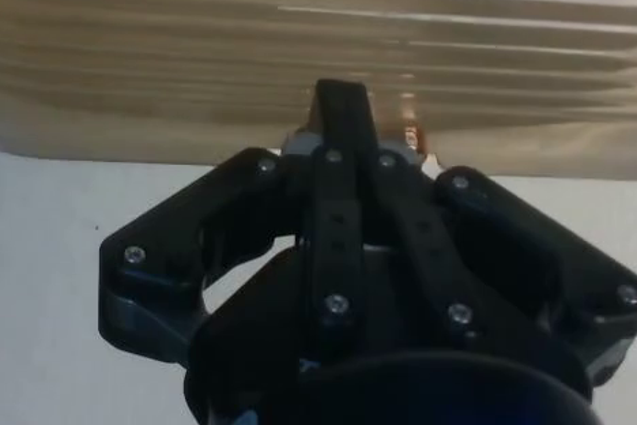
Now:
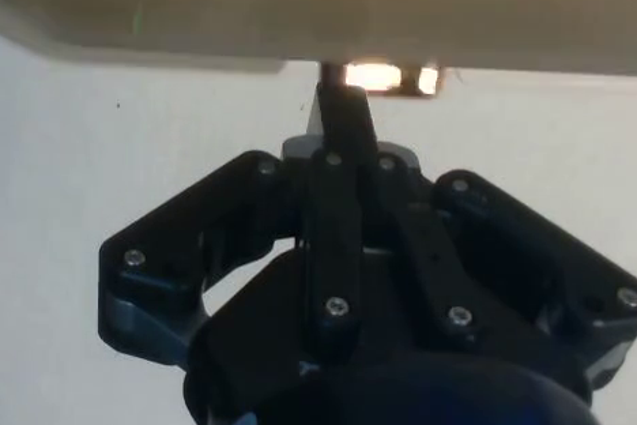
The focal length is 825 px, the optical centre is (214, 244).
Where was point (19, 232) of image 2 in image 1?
[2, 350]
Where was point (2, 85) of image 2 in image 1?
out of view
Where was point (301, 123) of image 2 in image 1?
hidden
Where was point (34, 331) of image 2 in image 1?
out of view
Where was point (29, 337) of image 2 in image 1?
out of view
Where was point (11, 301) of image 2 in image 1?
out of view
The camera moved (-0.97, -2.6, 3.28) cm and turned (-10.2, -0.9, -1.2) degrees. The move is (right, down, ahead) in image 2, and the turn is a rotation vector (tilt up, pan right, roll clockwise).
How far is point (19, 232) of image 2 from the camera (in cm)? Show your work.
In image 1: (2, 350)
Lens distortion: small
Corrected for the turn = (2, 350) rotated by (10.2, 0.9, 1.2) degrees = (16, 198)
Disparity in y = 198 − 232 = -34 px
Pixels from centre = 198 − 244 = -46 px
Depth = (focal length × move down − pixels from centre × move ahead) / disparity = (825 × (-2.6) − (-46) × 3.28) / (-34) = (-2145 − (-150.88)) / (-34) = -1994.12 / (-34) = 58.7 cm
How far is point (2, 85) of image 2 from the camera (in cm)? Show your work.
In image 1: out of view, so can't triangulate
Estimated depth ≈ 50.4 cm
